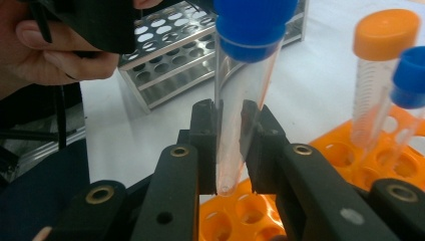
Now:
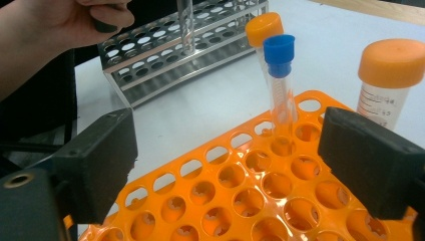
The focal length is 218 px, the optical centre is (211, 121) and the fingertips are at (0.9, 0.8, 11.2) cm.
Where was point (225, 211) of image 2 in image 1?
out of view
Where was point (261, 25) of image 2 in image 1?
[389, 31]
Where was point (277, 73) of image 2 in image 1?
[406, 102]
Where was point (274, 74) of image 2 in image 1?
[399, 101]
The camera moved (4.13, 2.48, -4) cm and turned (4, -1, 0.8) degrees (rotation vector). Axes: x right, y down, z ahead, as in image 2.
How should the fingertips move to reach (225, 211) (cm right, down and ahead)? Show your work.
Same point in image 1: out of view, so can't triangulate
Depth by eye ≈ 13.9 cm
Right of the camera = (x − centre x) × depth / focal length = (225 − 211) × 13.9 / 218 = 0.9 cm
Down from the camera = (y − centre y) × depth / focal length = (211 − 121) × 13.9 / 218 = 5.7 cm
Offset = (right, down, depth) − fingertips = (0.9, 5.7, 13.9) − (0.9, 0.8, 11.2) = (0.0, 4.9, 2.7) cm
Is that point where the fingertips would close? no
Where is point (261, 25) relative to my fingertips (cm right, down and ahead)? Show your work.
Same point in image 1: (389, 31)
Lens distortion: small
Corrected for the turn = (389, 31) rotated by (-4, 1, -0.8) degrees = (389, 45)
Shift in x = 389 − 261 = 128 px
Pixels from centre = 389 − 211 = 178 px
Depth = (focal length × move right − pixels from centre × move ahead) / shift = (218 × 4.13 − 178 × (-4)) / 128 = (900.34 − (-712)) / 128 = 1612.34 / 128 = 12.6 cm
Right of the camera = (x − centre x) × depth / focal length = (261 − 211) × 12.6 / 218 = 2.9 cm
Down from the camera = (y − centre y) × depth / focal length = (25 − 121) × 12.6 / 218 = -5.5 cm
Offset = (right, down, depth) − fingertips = (2.9, -5.5, 12.6) − (0.9, 0.8, 11.2) = (2.0, -6.3, 1.4) cm
Is that point where the fingertips would close? no
